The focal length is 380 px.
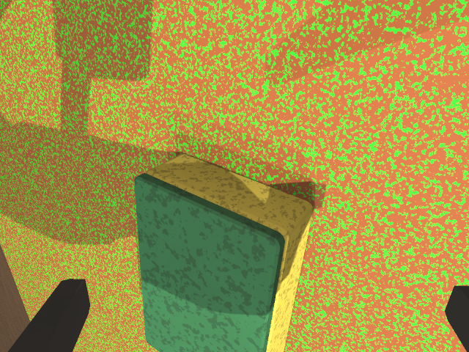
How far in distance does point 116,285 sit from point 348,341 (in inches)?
7.07

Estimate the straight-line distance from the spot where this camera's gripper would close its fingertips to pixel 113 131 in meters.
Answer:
0.158

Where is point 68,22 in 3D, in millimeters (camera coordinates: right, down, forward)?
(-89, -82, 200)

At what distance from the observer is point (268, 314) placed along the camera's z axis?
151mm

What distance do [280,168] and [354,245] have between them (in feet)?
0.144

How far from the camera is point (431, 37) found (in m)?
0.112

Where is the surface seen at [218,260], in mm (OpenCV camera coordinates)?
(-7, 35, 155)

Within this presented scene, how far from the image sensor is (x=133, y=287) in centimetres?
27.1

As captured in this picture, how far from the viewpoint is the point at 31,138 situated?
10.70 inches

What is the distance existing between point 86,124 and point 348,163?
0.159m

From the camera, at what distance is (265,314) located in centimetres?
15.1

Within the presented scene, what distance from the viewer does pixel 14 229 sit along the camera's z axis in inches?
14.06

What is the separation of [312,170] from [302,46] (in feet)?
0.157

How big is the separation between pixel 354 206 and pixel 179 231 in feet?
0.241

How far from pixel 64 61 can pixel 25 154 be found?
0.106m

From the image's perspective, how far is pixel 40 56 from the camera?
0.227 m

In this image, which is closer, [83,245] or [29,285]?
[83,245]

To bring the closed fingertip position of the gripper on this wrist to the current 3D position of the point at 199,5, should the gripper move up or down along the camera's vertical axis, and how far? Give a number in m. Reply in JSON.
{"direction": "up", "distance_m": 0.097}

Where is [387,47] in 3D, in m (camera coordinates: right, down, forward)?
(0.049, -0.041, 0.120)

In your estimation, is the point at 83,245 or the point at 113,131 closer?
the point at 113,131

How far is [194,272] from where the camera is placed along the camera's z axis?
16.7 centimetres

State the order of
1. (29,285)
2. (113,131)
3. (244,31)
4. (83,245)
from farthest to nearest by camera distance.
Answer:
(29,285) → (83,245) → (113,131) → (244,31)

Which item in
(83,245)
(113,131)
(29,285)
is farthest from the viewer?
(29,285)

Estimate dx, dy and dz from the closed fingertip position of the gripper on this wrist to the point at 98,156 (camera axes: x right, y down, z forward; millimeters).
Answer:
(-92, -40, 145)

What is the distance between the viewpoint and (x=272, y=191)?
0.528 ft

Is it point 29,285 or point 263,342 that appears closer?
point 263,342
